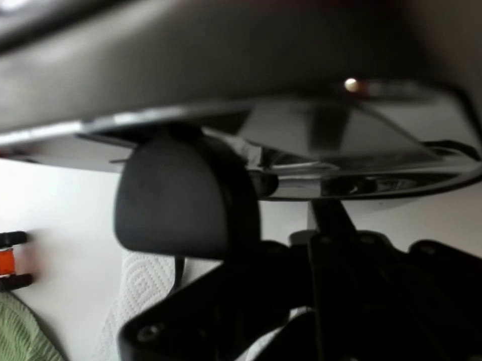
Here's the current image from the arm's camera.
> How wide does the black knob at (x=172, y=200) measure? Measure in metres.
approximately 0.034 m
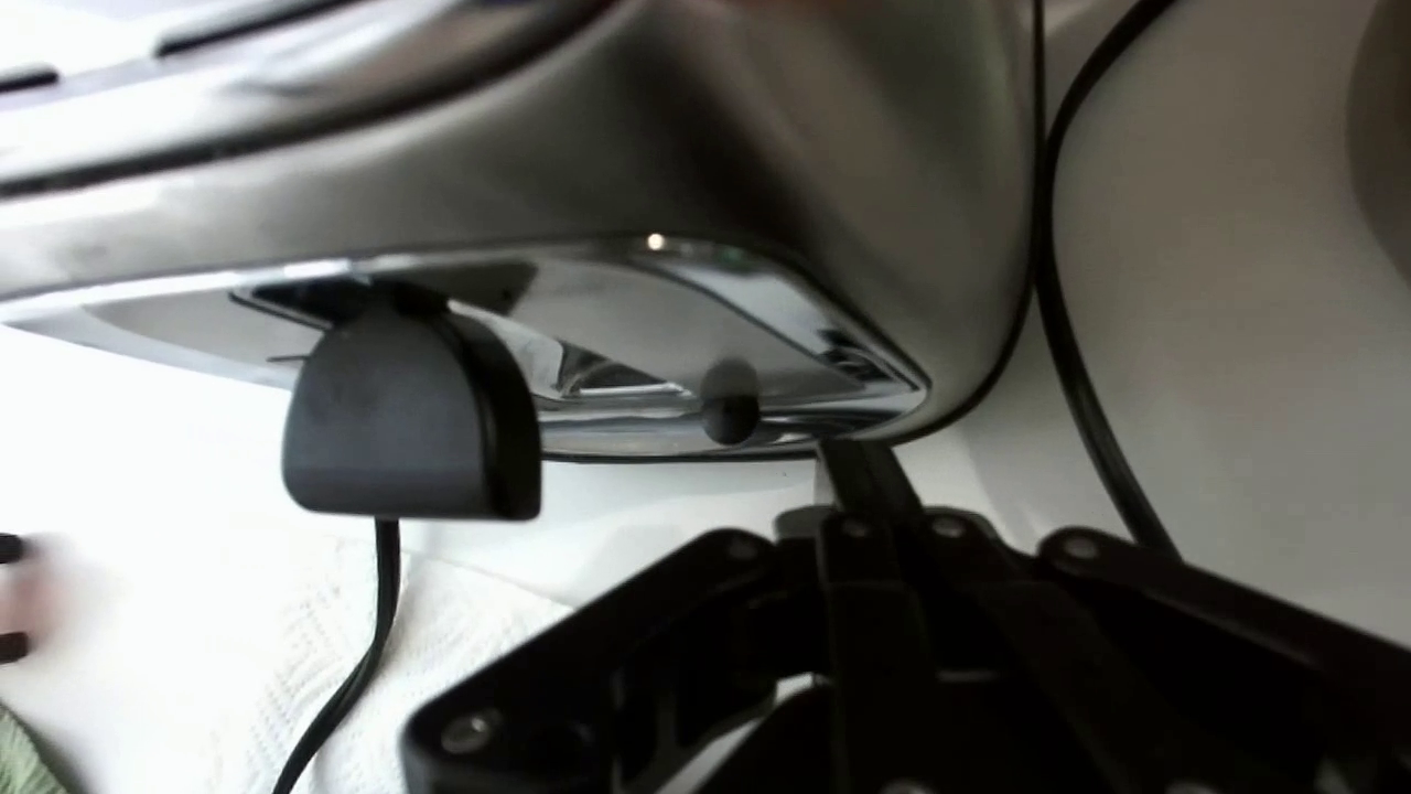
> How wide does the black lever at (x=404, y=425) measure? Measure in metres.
approximately 0.035 m
